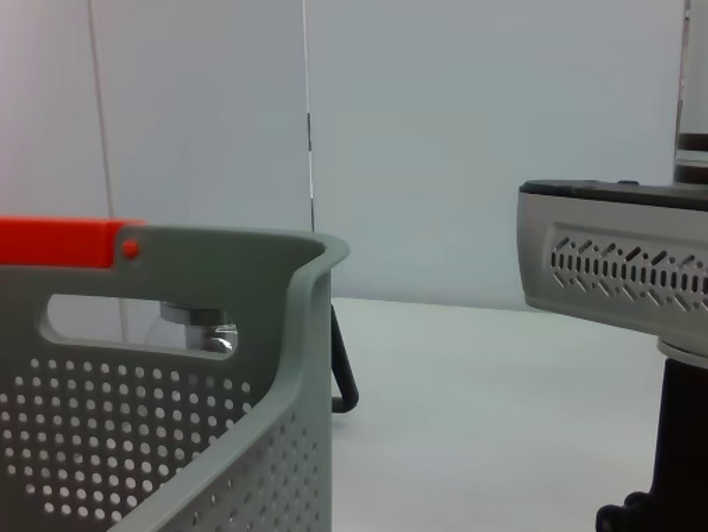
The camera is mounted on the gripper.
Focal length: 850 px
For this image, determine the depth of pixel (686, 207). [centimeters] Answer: It's 22.4cm away.
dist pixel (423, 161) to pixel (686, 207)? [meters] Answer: I'd say 0.705m.
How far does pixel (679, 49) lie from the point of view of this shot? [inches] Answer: Roughly 31.8in from the viewpoint.
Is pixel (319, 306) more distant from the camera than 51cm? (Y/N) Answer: N
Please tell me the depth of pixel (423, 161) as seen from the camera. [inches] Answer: It's 36.3in away.
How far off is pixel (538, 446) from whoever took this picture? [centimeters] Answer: About 58.7cm.
